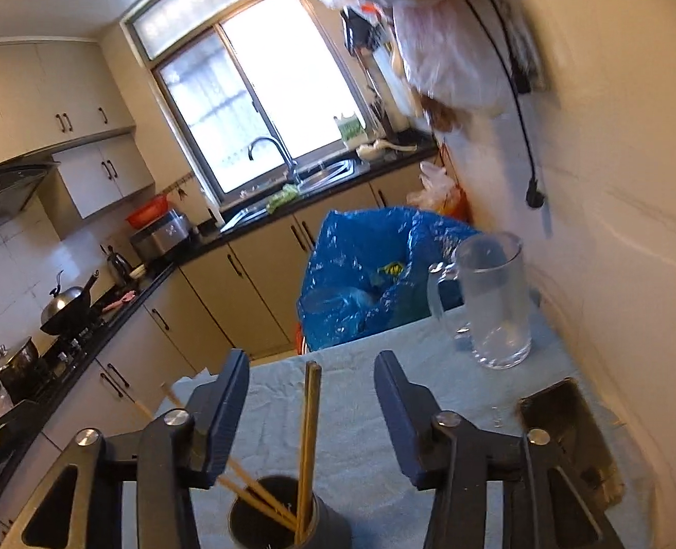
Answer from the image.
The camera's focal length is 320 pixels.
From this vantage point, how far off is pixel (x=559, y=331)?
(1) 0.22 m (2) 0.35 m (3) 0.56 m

3

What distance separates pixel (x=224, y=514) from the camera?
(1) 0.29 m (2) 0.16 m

1

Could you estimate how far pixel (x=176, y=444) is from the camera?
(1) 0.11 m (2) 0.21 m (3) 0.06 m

3

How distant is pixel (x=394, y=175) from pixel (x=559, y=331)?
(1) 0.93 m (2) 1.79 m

1

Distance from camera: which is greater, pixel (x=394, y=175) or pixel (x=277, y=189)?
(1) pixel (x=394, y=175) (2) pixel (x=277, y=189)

2

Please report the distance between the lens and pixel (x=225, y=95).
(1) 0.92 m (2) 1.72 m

2

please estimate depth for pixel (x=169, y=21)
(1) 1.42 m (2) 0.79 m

1

